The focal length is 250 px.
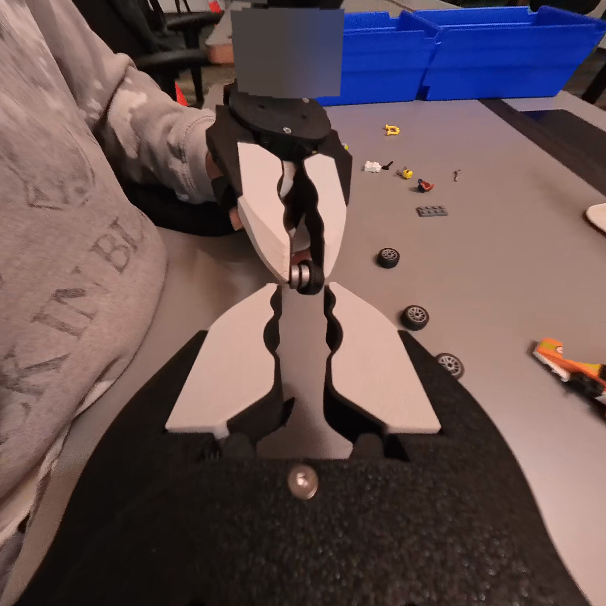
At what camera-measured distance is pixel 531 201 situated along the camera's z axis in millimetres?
316

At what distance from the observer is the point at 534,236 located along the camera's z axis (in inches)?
11.00

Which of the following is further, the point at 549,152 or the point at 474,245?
the point at 549,152

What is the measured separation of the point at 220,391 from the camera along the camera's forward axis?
72 millimetres

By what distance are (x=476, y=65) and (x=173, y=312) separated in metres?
0.668

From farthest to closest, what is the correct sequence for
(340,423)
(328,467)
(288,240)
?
(288,240) → (340,423) → (328,467)

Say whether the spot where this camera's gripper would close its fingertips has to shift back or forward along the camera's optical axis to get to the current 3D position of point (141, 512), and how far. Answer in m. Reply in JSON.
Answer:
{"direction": "back", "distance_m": 0.099}

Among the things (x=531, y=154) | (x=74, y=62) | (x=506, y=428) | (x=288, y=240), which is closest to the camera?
(x=288, y=240)

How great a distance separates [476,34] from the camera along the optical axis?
43.1 centimetres

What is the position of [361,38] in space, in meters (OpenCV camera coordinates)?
(0.098, -0.445, 0.427)

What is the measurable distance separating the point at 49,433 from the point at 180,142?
256 mm

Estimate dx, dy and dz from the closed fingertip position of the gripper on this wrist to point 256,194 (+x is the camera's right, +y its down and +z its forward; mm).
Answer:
(-28, -56, 6)

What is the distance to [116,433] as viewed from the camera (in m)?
0.061

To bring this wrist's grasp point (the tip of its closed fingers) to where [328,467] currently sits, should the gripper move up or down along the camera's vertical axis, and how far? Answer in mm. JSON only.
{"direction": "down", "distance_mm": 42}

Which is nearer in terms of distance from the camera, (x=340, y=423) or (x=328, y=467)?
(x=328, y=467)

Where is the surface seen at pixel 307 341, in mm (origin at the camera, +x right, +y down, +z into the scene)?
(4, 32, 212)

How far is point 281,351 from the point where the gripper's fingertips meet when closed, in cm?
8.1

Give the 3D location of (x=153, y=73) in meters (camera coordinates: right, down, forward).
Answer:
(-0.372, -0.573, 0.635)

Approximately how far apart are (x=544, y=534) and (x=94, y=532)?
0.082 meters

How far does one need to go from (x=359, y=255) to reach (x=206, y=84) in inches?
68.05

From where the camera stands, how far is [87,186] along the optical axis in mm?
195

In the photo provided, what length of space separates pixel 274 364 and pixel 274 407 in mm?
13

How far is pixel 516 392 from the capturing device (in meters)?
0.184

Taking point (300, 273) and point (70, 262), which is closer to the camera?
point (300, 273)

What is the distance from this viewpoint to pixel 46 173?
169 millimetres

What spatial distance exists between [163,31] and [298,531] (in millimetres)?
4176

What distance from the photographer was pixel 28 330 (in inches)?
5.94
